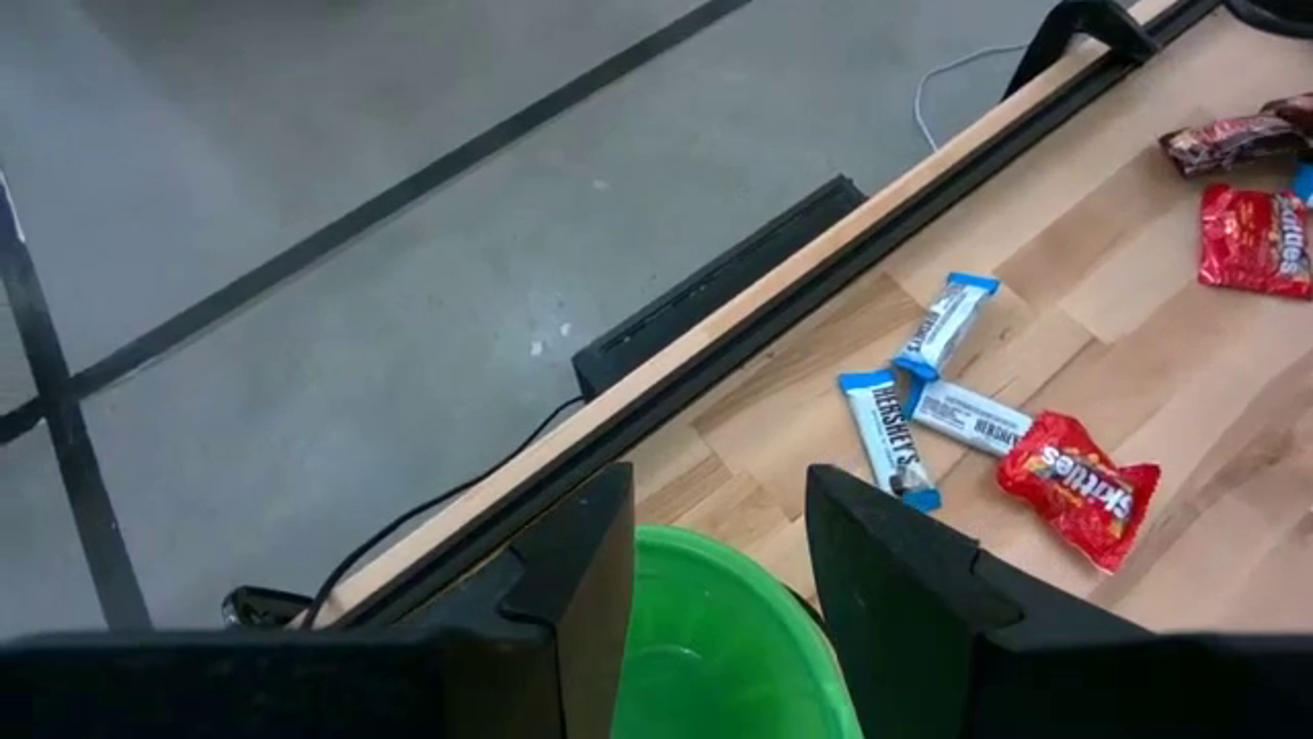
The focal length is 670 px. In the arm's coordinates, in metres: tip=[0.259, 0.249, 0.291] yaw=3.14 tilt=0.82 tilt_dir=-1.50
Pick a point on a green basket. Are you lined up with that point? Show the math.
Green basket: at (731, 674)
Going straight down, the gripper lands at: (725, 633)
Gap right in the image: about 0.002 m
Gap up in the image: about -0.017 m
Image right, in the arm's axes = (cos(yaw), sin(yaw)) = (cos(3.14), sin(3.14)) = (-1.000, 0.002)
Image up, in the arm's axes = (-sin(yaw), cos(yaw)) = (-0.002, -1.000)
Move = gap right * image right + gap up * image up = 0.002 * (-1.000, 0.002) + (-0.017) * (-0.002, -1.000) = (-0.002, 0.017) m
Goal = tip + move = (0.259, 0.249) + (-0.002, 0.017) = (0.257, 0.266) m
Length of the move = sqrt((-0.002)^2 + 0.017^2) = 0.017 m
Lined up (within 0.02 m)? 0.017 < 0.02, so yes
